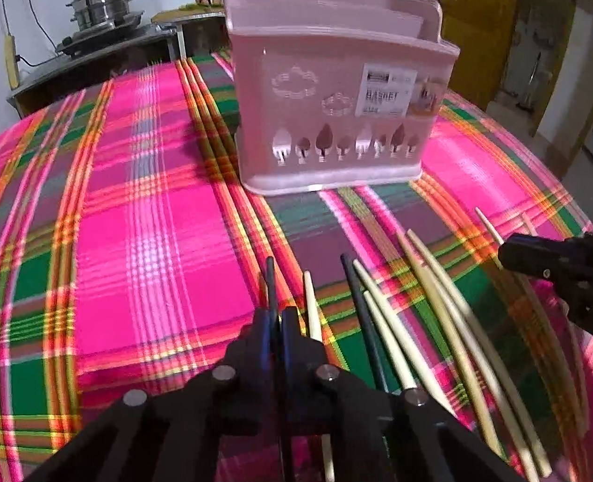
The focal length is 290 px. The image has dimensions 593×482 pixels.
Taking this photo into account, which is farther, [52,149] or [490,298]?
[52,149]

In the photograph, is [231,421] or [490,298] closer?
[231,421]

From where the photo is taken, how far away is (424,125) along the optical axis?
17.8 cm

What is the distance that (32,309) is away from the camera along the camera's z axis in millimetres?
121

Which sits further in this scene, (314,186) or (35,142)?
(35,142)

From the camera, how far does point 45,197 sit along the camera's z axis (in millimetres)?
181

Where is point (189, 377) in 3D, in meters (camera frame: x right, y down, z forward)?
(-0.048, 0.064, 0.117)

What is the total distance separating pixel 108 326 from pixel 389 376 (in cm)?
14.8

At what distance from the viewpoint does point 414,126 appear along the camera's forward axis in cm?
17.8

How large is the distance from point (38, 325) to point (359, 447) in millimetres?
183

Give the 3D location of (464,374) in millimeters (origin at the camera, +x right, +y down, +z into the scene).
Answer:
(90, 70, 121)

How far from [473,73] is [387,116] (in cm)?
182.3

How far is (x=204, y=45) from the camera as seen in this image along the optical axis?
1.049 meters

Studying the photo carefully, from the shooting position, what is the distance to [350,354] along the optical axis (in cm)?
12.9

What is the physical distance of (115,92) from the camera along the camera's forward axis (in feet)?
1.048

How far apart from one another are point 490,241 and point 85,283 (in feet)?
0.909

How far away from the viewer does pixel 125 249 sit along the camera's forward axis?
15.6 cm

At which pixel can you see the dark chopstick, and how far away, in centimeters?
(271, 290), 14.4 centimeters
